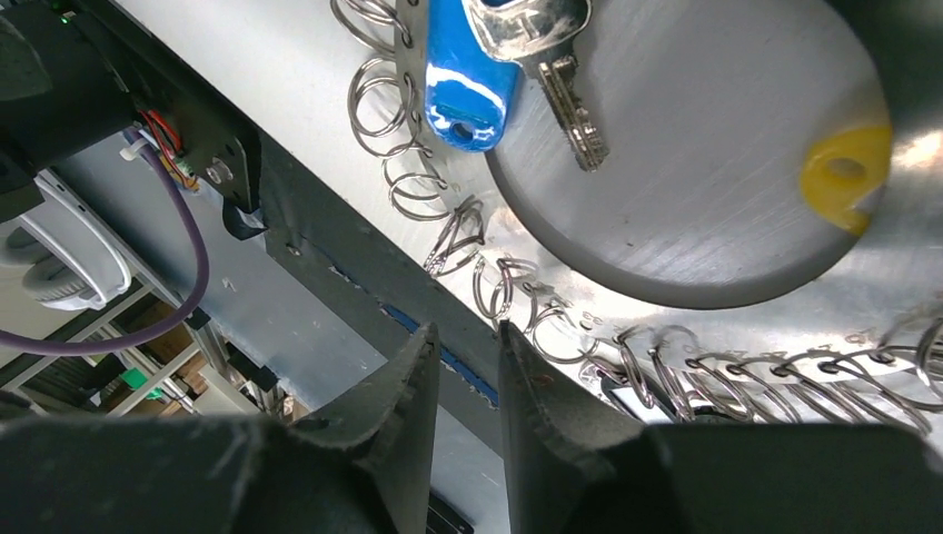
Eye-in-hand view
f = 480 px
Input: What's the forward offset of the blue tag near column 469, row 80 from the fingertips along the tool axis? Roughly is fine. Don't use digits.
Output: two centimetres
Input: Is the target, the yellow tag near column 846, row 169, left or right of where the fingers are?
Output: right
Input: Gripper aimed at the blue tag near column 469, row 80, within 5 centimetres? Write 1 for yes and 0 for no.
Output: 0
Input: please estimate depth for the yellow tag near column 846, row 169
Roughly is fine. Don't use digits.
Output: eight centimetres
